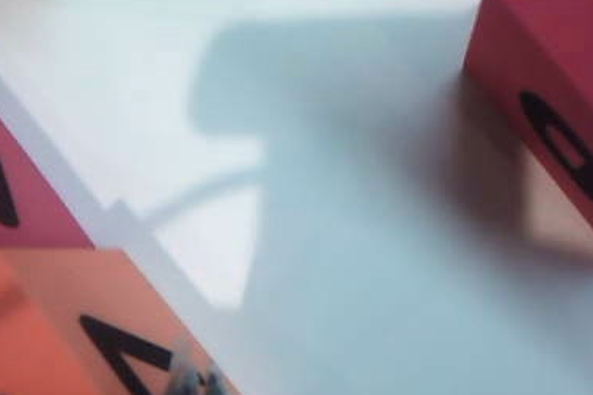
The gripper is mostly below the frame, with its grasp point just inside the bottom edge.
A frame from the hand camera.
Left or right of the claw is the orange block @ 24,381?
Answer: left
